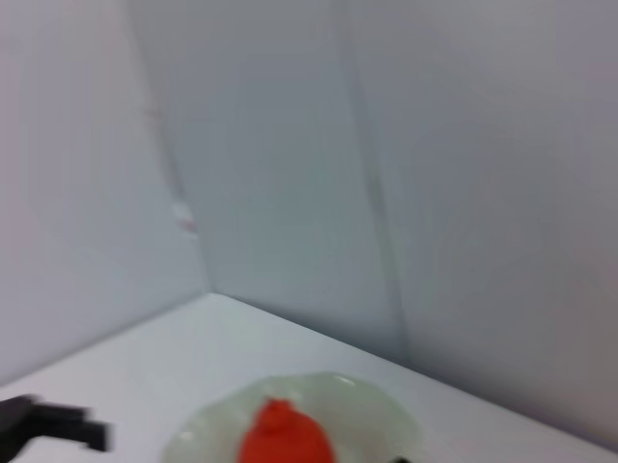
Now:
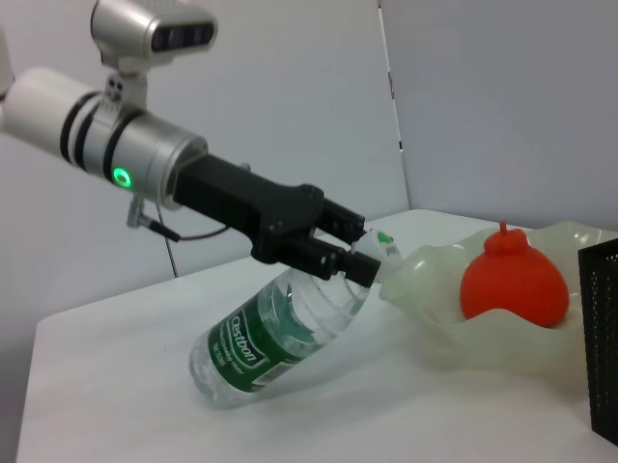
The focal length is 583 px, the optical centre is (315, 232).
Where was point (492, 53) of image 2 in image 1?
[271, 169]
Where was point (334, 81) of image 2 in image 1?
[118, 176]
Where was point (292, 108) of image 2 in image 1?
[70, 208]
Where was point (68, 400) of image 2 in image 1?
out of view
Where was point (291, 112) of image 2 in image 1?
[69, 213]
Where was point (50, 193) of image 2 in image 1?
out of view
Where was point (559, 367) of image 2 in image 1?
out of view
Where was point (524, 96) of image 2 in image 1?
[302, 215]
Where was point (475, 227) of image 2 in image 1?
[268, 326]
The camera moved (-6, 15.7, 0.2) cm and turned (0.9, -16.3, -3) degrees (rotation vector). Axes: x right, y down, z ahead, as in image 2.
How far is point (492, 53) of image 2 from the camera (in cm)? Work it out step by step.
In image 1: (271, 169)
Lens distortion: small
Without the rotation = (271, 169) rotated by (-0.9, 16.3, 3) degrees = (442, 179)
Disparity in y = 179 − 53 = 126 px
Pixels from centre = 179 − 232 = -53 px
Depth = (focal length × move down − pixels from centre × move ahead) / disparity = (583 × 15.7 − (-53) × 0.2) / 126 = (9153.1 − (-10.6)) / 126 = 9163.7 / 126 = 72.7 cm
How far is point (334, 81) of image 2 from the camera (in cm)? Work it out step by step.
In image 1: (118, 176)
Lens distortion: small
Without the rotation = (118, 176) rotated by (-0.9, 16.3, 3) degrees = (294, 182)
Disparity in y = 182 − 81 = 101 px
Pixels from centre = 182 − 232 = -50 px
Depth = (focal length × move down − pixels from centre × move ahead) / disparity = (583 × 15.7 − (-50) × 0.2) / 101 = (9153.1 − (-10)) / 101 = 9163.1 / 101 = 90.7 cm
